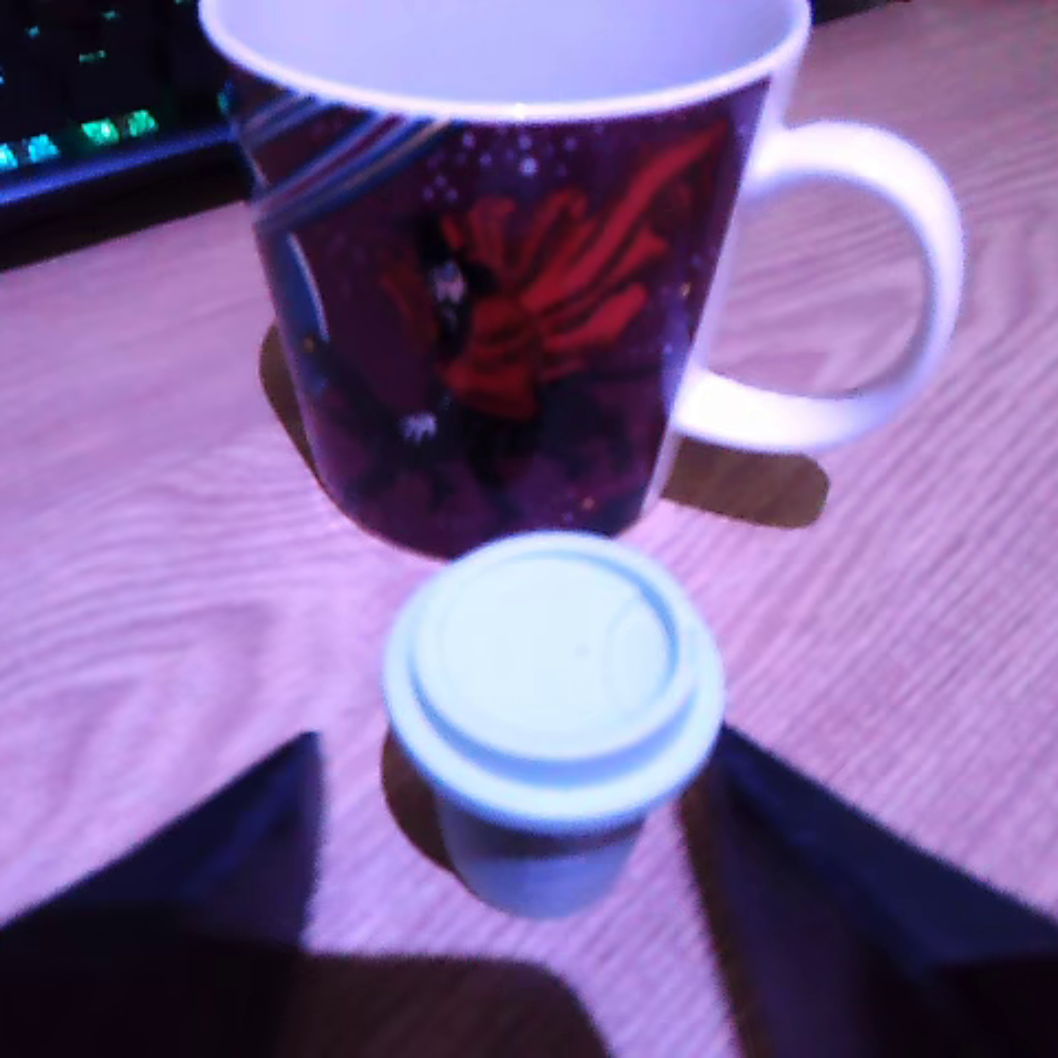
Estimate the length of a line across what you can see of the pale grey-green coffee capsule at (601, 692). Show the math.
Real size ≈ 3.5 cm
Endpoints: (421, 785), (711, 636)
Size in the image = √((711 − 421)² + (785 − 636)²) = 326 px
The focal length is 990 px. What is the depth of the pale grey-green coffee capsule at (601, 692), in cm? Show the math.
Depth = focal length × real size / size in the image = 990 × 3.5 / 326 = 10.6 cm
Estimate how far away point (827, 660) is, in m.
0.157
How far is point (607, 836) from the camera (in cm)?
10.7
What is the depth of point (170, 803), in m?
0.139
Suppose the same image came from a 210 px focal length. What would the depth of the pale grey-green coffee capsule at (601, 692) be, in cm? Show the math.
Depth = focal length × real size / size in the image = 210 × 3.5 / 326 = 2.3 cm
